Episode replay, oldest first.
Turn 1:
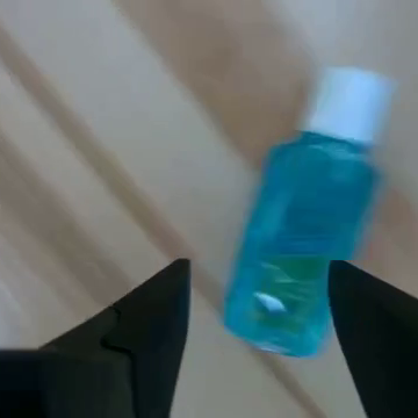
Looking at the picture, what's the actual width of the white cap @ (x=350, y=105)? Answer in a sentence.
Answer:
My estimate is 0.027 meters.
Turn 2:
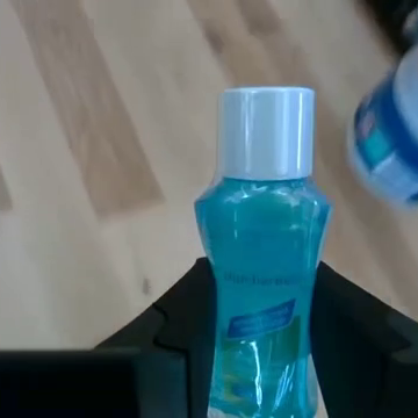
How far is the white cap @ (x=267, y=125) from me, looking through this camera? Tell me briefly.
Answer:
Approximately 0.086 meters.
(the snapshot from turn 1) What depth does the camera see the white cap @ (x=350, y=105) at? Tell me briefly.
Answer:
Roughly 0.118 meters.
